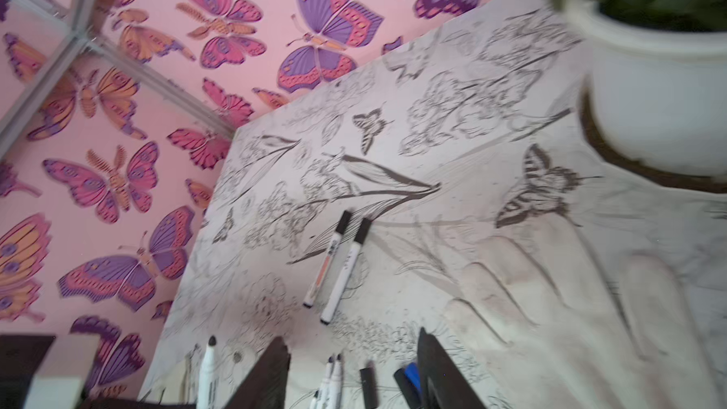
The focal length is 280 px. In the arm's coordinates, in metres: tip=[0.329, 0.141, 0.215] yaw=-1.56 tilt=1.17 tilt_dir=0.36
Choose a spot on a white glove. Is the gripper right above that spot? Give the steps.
White glove: pixel (598, 383)
Where the gripper would land: (502, 376)
Offset right in the image ≈ 0.061 m
Offset up in the image ≈ -0.004 m
Image right, in the arm's axes = (cos(yaw), sin(yaw)) = (cos(-1.56), sin(-1.56)) = (0.011, -1.000)
Image up, in the arm's axes = (-sin(yaw), cos(yaw)) = (1.000, 0.011)
Move = offset right × image right + offset up × image up = 0.061 × (0.011, -1.000) + (-0.004) × (1.000, 0.011) = (-0.003, -0.061) m
Goal = tip + move = (0.329, 0.141) + (-0.003, -0.061) = (0.326, 0.080) m
Distance to move = √((-0.003)² + (-0.061)²) = 0.061 m
Lined up (within 0.02 m)? 0.061 ≥ 0.02, so no
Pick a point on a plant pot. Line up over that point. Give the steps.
Plant pot: pixel (669, 82)
Where the gripper would land: (502, 376)
Offset right in the image ≈ 0.142 m
Offset up in the image ≈ 0.121 m
Image right, in the arm's axes = (cos(yaw), sin(yaw)) = (cos(-1.56), sin(-1.56)) = (0.011, -1.000)
Image up, in the arm's axes = (-sin(yaw), cos(yaw)) = (1.000, 0.011)
Move = offset right × image right + offset up × image up = 0.142 × (0.011, -1.000) + 0.121 × (1.000, 0.011) = (0.123, -0.141) m
Goal = tip + move = (0.329, 0.141) + (0.123, -0.141) = (0.452, 0.000) m
Distance to move = √(0.123² + (-0.141)²) = 0.187 m
Lined up already (within 0.02 m)? 0.187 ≥ 0.02, so no
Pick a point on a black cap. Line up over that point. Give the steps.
Black cap: pixel (343, 224)
Where the gripper would land: (502, 376)
Offset right in the image ≈ -0.162 m
Offset up in the image ≈ 0.177 m
Image right, in the arm's axes = (cos(yaw), sin(yaw)) = (cos(-1.56), sin(-1.56)) = (0.011, -1.000)
Image up, in the arm's axes = (-sin(yaw), cos(yaw)) = (1.000, 0.011)
Move = offset right × image right + offset up × image up = -0.162 × (0.011, -1.000) + 0.177 × (1.000, 0.011) = (0.175, 0.164) m
Goal = tip + move = (0.329, 0.141) + (0.175, 0.164) = (0.504, 0.305) m
Distance to move = √(0.175² + 0.164²) = 0.240 m
Lined up already (within 0.02 m)? 0.240 ≥ 0.02, so no
